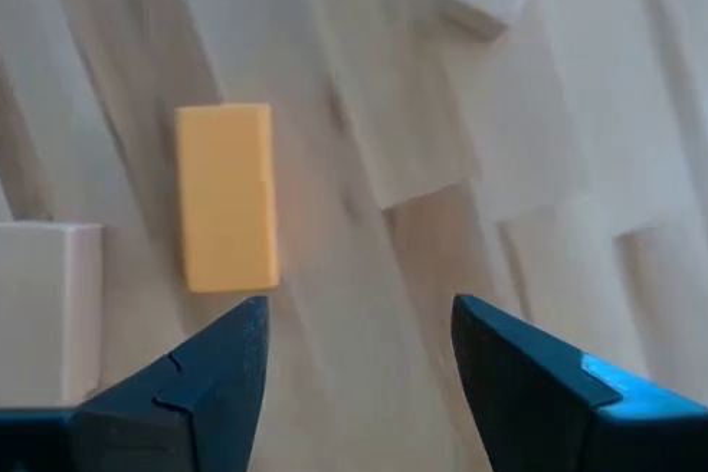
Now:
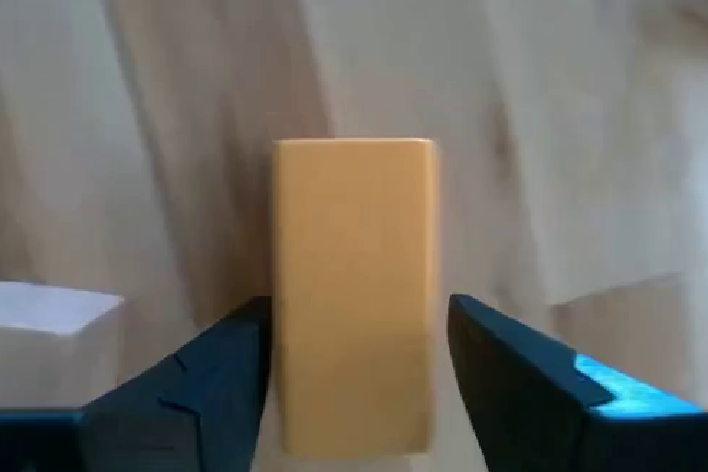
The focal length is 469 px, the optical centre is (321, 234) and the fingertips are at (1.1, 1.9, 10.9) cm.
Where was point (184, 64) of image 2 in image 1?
[126, 69]
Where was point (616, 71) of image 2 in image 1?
[404, 53]
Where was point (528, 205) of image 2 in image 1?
[357, 141]
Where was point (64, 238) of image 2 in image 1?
[62, 187]
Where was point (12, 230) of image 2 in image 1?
[30, 185]
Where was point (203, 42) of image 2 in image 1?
[137, 55]
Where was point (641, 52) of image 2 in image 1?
[418, 40]
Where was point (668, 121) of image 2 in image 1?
[442, 83]
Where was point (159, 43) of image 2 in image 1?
[109, 58]
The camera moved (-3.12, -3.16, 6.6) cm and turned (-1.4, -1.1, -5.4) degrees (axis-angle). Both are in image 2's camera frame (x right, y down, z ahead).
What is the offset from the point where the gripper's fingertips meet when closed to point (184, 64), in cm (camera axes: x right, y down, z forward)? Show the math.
Match in image 1: (126, 69)
Lens distortion: small
With the camera's turn undone = (126, 69) rotated by (1.4, 1.1, 5.4) degrees = (152, 40)
Shift in x = 152 − 184 = -32 px
Pixels from centre = 152 − 321 = -169 px
Depth = (focal length × move right − pixels from centre × move ahead) / shift = (469 × (-3.12) − (-169) × 6.6) / (-32) = (-1463.28 − (-1115.4)) / (-32) = -347.88 / (-32) = 10.9 cm
Right of the camera = (x − centre x) × depth / focal length = (184 − 321) × 10.9 / 469 = -3.2 cm
Down from the camera = (y − centre y) × depth / focal length = (64 − 234) × 10.9 / 469 = -4.0 cm
Offset = (right, down, depth) − fingertips = (-3.2, -4.0, 10.9) − (1.1, 1.9, 10.9) = (-4.3, -5.9, 0.0) cm
Is that point where the fingertips would close? no
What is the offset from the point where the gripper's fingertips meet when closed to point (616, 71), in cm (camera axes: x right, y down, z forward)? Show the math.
Match in image 1: (404, 53)
Lens distortion: small
With the camera's turn undone = (404, 53) rotated by (1.4, 1.1, 5.4) degrees = (432, 48)
Shift in x = 432 − 616 = -184 px
Pixels from centre = 432 − 321 = 111 px
Depth = (focal length × move right − pixels from centre × move ahead) / shift = (469 × (-3.12) − 111 × 6.6) / (-184) = (-1463.28 − 732.6) / (-184) = -2195.88 / (-184) = 11.9 cm
Right of the camera = (x − centre x) × depth / focal length = (616 − 321) × 11.9 / 469 = 7.5 cm
Down from the camera = (y − centre y) × depth / focal length = (71 − 234) × 11.9 / 469 = -4.1 cm
Offset = (right, down, depth) − fingertips = (7.5, -4.1, 11.9) − (1.1, 1.9, 10.9) = (6.4, -6.0, 1.0) cm
Is that point where the fingertips would close? no
